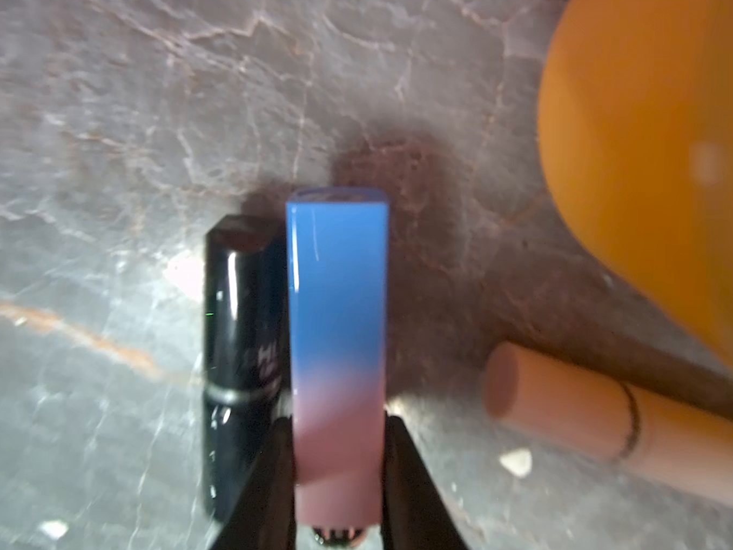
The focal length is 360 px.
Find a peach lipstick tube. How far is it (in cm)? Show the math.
Location: (610, 421)
Edges: (662, 483), (690, 406)
Size in pixels = sqrt((690 - 662)^2 + (483 - 406)^2) = 82 px
Real size ≈ 1.8 cm
Distance from the camera = focal length * real size / size in pixels = 360 * 1.8 / 82 = 7.9 cm
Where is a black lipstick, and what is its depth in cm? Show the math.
Location: (239, 342)
Edges: (202, 368), (281, 369)
Size in pixels = sqrt((281 - 202)^2 + (369 - 368)^2) = 79 px
Real size ≈ 1.9 cm
Distance from the camera = focal length * real size / size in pixels = 360 * 1.9 / 79 = 8.7 cm
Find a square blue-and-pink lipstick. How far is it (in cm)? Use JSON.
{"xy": [338, 308], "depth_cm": 7.1}
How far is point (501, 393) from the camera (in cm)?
8.8
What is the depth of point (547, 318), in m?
0.097
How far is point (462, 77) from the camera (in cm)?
8.6
